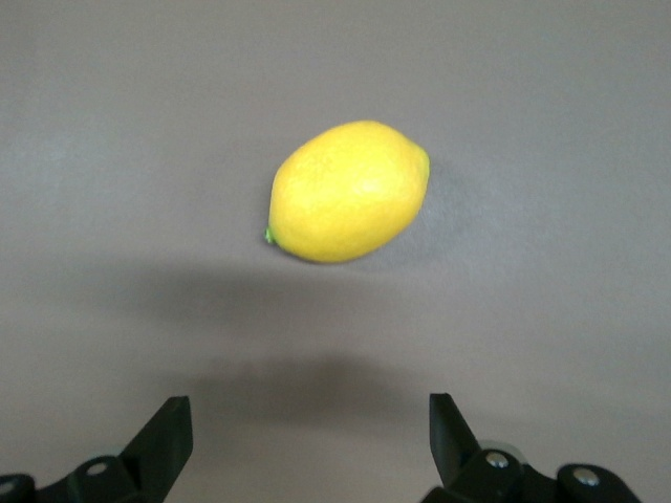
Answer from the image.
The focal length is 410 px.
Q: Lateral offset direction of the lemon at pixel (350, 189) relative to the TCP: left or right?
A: Right!
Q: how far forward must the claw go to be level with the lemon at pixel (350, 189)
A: 25 mm along the approach axis.
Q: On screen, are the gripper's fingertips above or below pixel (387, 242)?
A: In the photo, the gripper's fingertips are below pixel (387, 242).
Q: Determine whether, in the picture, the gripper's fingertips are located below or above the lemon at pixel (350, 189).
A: In the picture, the gripper's fingertips are below the lemon at pixel (350, 189).
